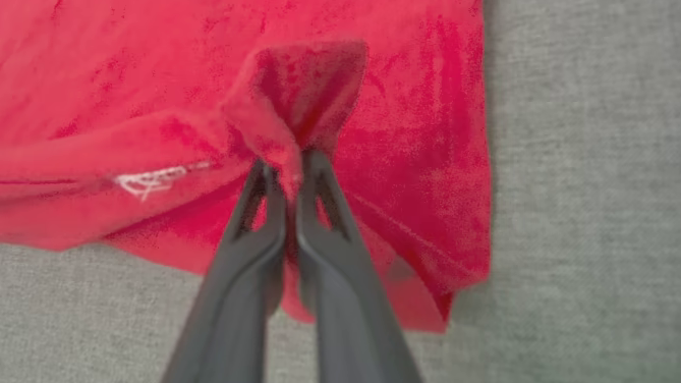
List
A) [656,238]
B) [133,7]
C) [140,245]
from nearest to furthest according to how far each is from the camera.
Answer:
[656,238] → [140,245] → [133,7]

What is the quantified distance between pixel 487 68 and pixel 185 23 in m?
0.126

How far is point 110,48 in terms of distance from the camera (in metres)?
0.219

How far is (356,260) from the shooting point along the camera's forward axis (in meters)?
0.077

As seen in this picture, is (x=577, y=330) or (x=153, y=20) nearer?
(x=577, y=330)

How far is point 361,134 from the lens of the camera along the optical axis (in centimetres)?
15.4

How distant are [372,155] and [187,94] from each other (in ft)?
0.277

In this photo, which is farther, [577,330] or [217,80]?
[217,80]

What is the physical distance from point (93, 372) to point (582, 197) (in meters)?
0.173

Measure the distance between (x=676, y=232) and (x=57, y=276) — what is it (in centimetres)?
21.0

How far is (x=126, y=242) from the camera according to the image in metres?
0.182

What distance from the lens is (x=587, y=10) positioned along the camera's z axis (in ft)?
0.473

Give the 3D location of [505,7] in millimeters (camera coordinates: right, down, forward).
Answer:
(50, -57, 153)

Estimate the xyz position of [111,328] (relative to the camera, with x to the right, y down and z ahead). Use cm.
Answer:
(-8.5, 5.1, 18.1)

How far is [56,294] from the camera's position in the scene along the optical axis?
19.6cm

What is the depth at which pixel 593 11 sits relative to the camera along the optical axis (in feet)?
0.470

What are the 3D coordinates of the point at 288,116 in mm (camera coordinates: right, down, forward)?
(-11, -15, 98)

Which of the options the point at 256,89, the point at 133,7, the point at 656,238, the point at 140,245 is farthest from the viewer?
the point at 133,7

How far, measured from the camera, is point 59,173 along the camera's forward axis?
151 millimetres

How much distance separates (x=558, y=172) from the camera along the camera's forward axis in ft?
0.448

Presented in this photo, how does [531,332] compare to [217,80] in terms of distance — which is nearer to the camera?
[531,332]

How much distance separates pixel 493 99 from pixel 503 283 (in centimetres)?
5.2

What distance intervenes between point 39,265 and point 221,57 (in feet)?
0.390
